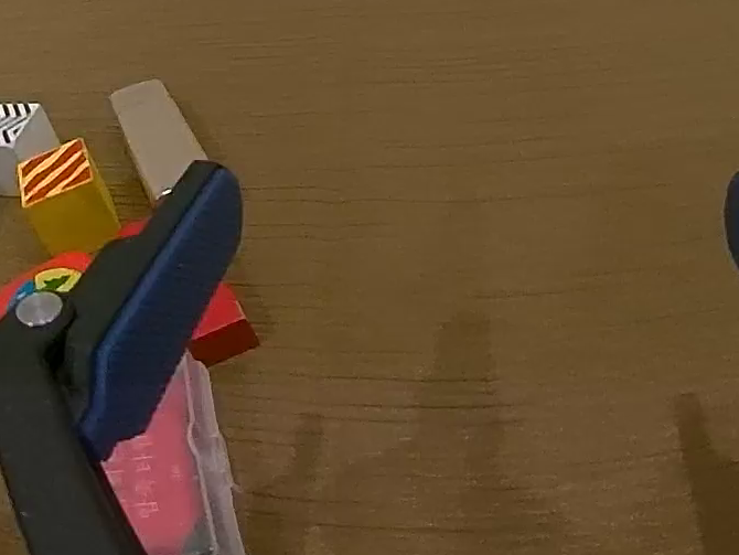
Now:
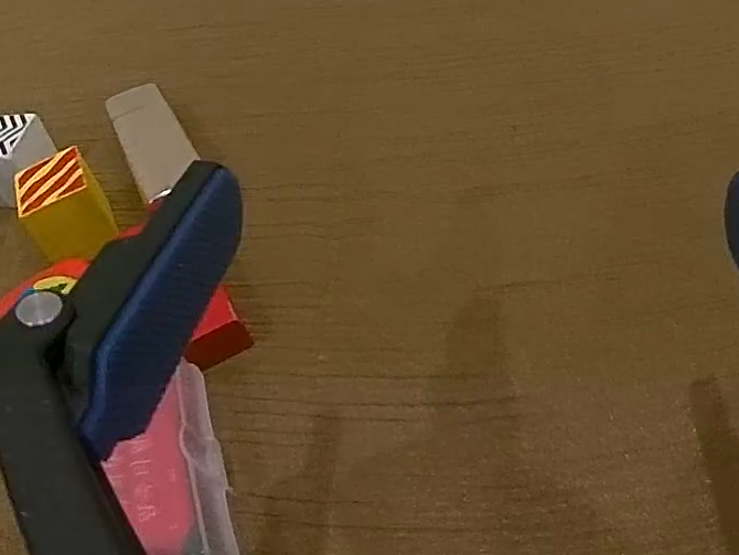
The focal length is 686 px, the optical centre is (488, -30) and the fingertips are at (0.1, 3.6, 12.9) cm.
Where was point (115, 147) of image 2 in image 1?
[118, 141]
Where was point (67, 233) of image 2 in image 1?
[69, 225]
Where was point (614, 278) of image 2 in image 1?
[614, 289]
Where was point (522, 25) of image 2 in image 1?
[530, 37]
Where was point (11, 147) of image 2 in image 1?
[14, 136]
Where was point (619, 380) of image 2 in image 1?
[613, 391]
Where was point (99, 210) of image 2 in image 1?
[102, 203]
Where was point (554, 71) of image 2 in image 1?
[562, 82]
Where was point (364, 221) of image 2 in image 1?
[364, 223]
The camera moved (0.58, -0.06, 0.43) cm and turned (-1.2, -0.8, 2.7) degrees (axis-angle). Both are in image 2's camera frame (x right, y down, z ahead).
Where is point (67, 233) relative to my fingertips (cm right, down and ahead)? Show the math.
Match in image 1: (69, 225)
Lens distortion: too large to triangulate
Depth ≈ 21.1 cm
Right of the camera ≈ -16.0 cm
Down from the camera ≈ 10.0 cm
Offset = (right, down, depth) - fingertips = (-16.0, 10.0, 21.1) - (0.1, 3.6, 12.9) = (-16.1, 6.4, 8.2) cm
Between the fingers? no
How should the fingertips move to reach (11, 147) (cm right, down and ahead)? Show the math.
Match in image 1: (14, 136)
Lens distortion: too large to triangulate
Depth ≈ 24.3 cm
Right of the camera ≈ -21.2 cm
Down from the camera ≈ 7.8 cm
Offset = (right, down, depth) - fingertips = (-21.2, 7.8, 24.3) - (0.1, 3.6, 12.9) = (-21.3, 4.2, 11.4) cm
Between the fingers? no
